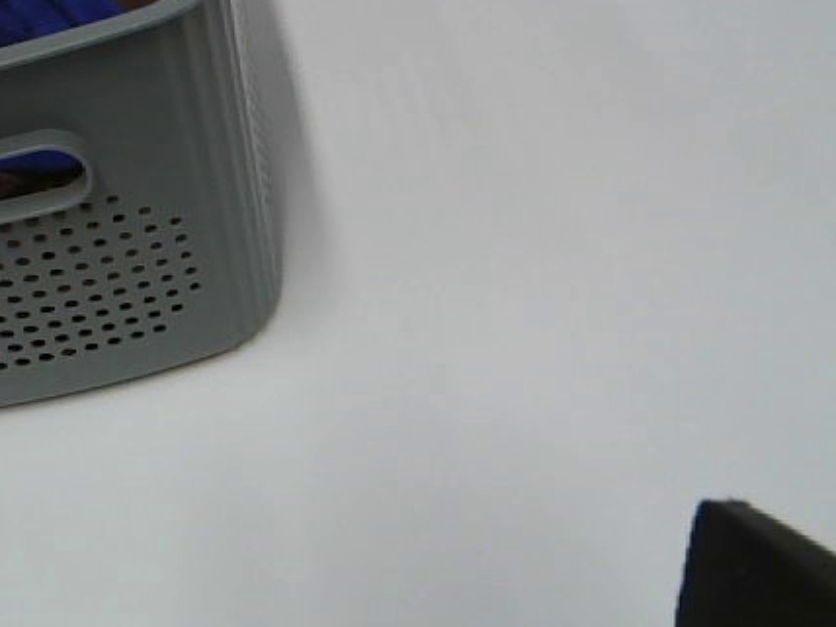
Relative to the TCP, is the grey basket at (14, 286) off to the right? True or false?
false
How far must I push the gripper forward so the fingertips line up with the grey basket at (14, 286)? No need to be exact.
about 11 inches
